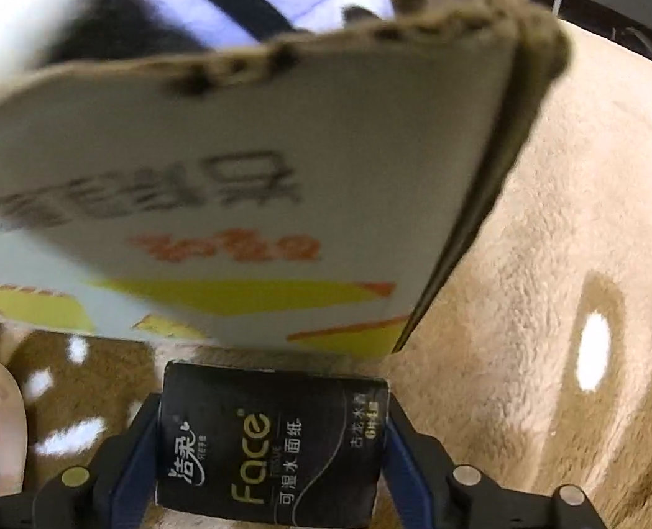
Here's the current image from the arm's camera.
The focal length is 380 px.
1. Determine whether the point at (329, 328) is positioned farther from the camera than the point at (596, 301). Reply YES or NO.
NO
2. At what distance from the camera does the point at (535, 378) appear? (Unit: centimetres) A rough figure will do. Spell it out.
eleven centimetres
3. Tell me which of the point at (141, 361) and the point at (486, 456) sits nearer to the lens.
the point at (486, 456)
